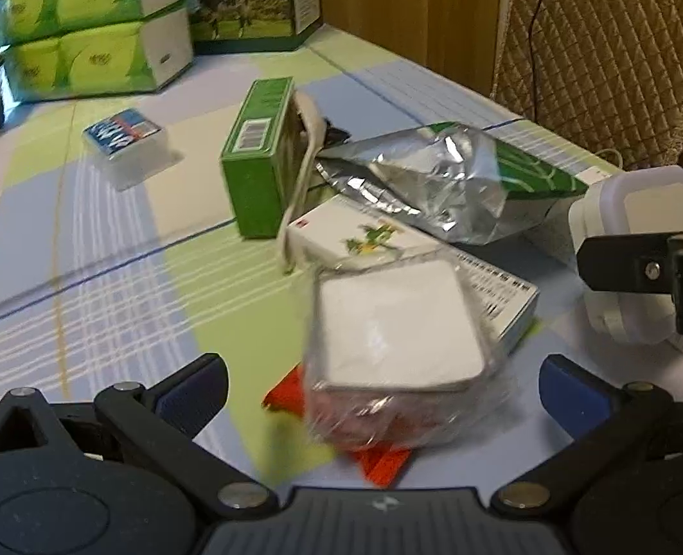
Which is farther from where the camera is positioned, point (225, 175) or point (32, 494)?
point (225, 175)

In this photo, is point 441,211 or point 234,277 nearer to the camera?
point 441,211

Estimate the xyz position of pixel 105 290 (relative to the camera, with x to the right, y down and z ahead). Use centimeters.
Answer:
(-14.0, 1.0, 25.9)

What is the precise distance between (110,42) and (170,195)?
255 millimetres

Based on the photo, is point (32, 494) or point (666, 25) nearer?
point (32, 494)

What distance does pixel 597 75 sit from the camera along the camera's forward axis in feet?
2.162

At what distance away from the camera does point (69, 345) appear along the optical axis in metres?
0.229

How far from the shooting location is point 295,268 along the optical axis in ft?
0.860

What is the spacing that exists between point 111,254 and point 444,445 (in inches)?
8.98

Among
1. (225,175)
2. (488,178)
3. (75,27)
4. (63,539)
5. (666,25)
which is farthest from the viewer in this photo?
(666,25)

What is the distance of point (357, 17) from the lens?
721 millimetres

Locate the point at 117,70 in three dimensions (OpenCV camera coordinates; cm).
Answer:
(-25.3, -22.1, 45.0)

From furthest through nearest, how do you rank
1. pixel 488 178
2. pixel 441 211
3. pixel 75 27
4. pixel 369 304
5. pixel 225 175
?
pixel 75 27 → pixel 225 175 → pixel 441 211 → pixel 488 178 → pixel 369 304

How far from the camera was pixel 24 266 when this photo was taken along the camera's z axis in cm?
27.7

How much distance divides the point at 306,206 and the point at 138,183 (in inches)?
5.50

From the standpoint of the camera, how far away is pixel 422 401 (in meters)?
0.136

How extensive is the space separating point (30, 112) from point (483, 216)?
0.571 metres

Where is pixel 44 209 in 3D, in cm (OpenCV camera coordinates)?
(-23.9, -4.9, 32.6)

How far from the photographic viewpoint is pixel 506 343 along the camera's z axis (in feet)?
0.631

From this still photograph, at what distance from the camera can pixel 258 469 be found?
0.177 meters

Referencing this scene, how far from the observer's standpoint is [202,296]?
251 mm

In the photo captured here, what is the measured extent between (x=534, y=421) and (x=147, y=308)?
0.659ft

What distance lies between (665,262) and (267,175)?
0.200 m
